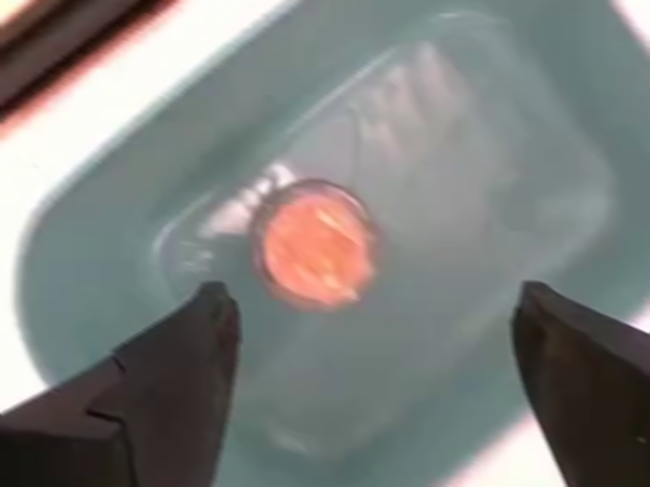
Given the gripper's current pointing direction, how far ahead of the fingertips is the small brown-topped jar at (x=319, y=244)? 4.1 cm
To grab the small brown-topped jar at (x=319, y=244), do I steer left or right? left
